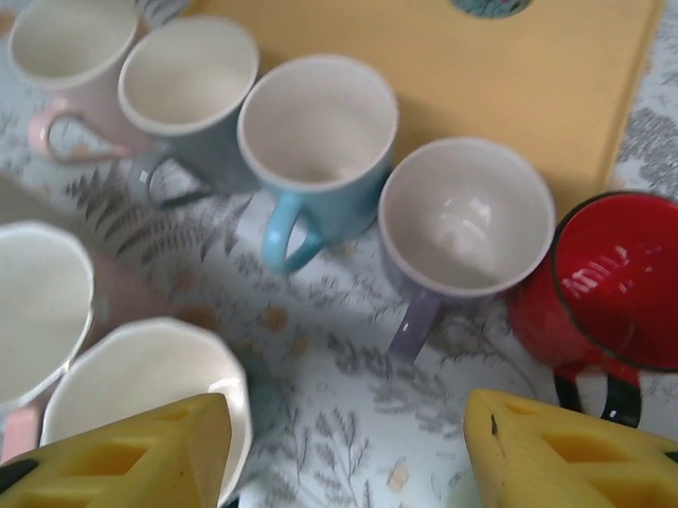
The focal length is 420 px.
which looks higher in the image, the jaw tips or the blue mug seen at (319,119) The blue mug seen at (319,119).
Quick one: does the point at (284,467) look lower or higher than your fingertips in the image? Lower.
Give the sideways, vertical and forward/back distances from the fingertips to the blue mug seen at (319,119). Left 1.4 centimeters, up 3.9 centimeters and forward 19.6 centimeters.
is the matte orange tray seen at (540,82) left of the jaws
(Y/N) N.
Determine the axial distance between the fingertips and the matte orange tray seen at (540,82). 28.8 centimeters.
